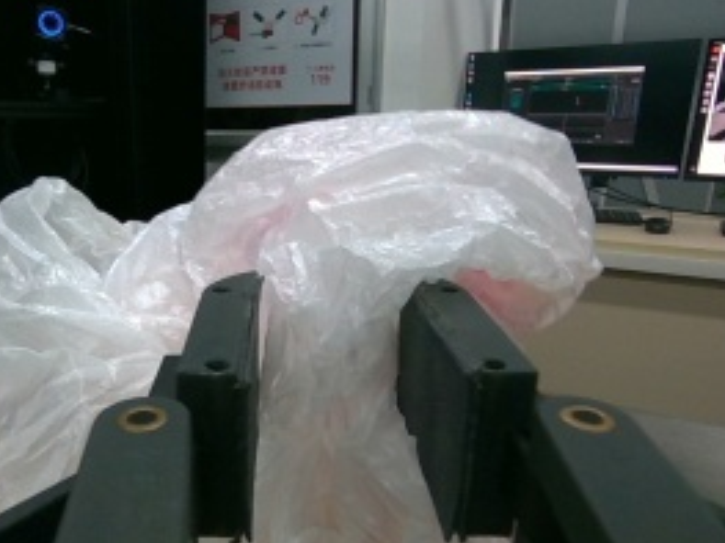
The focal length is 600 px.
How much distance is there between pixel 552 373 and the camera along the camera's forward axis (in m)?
1.567

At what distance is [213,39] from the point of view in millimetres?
1651

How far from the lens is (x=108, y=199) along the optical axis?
1509 millimetres

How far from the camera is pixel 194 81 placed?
1.481 m

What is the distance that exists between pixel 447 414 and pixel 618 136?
1818mm

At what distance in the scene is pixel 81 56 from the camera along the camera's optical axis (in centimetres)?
138.6

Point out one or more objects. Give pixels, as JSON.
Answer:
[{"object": "bag", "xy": [387, 188]}]

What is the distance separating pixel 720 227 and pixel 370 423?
170.8 cm

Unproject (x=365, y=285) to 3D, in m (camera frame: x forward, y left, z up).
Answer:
(0.113, 0.000, -0.003)

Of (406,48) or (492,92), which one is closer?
(406,48)

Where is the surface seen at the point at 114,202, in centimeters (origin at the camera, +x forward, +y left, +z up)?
(150.1, 65.0, 18.2)

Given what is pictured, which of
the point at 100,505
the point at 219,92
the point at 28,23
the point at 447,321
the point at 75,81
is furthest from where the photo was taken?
the point at 219,92

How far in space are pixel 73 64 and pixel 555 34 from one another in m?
1.524

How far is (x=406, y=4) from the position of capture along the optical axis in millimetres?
1511

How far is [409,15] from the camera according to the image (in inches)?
59.74

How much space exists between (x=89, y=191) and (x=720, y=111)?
63.73 inches

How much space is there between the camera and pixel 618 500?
0.061m

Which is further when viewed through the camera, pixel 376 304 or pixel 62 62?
pixel 62 62
